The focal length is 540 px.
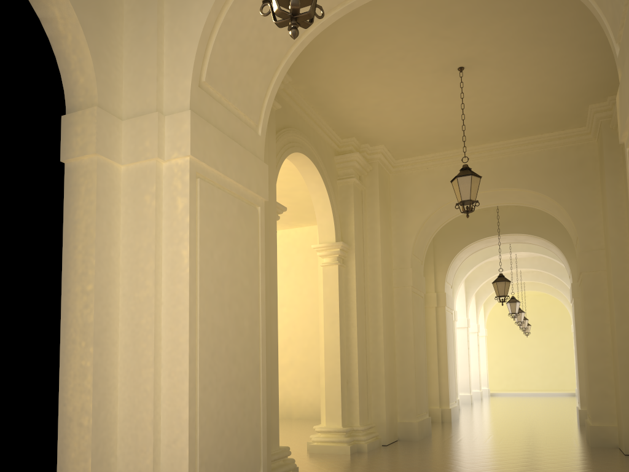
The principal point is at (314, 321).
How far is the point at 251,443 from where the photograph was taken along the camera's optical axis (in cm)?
561

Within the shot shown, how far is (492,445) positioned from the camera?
37.3 ft

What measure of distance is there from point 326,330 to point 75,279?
6790 mm

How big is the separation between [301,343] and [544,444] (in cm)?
918

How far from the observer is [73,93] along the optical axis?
4950mm

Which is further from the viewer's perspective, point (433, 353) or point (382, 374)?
point (433, 353)

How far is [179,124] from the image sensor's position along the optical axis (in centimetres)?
491

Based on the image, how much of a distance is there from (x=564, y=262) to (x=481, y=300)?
12508mm

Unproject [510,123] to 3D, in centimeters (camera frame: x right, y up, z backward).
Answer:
(401, 406, -1099)

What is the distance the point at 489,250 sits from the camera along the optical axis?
2142 cm

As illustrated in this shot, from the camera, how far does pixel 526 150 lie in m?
11.8

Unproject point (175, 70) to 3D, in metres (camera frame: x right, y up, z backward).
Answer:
(-1.30, 2.34, -5.03)

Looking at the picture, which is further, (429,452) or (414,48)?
(429,452)

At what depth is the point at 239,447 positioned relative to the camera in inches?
212

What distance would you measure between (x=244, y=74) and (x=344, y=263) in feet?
20.1

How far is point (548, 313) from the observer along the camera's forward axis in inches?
1415

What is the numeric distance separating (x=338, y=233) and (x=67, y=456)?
7.80 metres

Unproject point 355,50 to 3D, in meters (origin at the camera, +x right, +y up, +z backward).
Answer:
(0.65, 4.24, -8.39)

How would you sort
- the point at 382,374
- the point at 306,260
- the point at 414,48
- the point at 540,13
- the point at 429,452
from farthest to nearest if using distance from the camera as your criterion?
the point at 306,260 > the point at 382,374 > the point at 429,452 > the point at 414,48 > the point at 540,13

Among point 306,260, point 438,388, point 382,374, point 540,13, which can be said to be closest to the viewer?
point 540,13

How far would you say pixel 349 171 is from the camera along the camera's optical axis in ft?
38.1

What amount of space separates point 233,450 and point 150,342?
1.36 metres

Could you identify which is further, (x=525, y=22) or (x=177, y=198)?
(x=525, y=22)
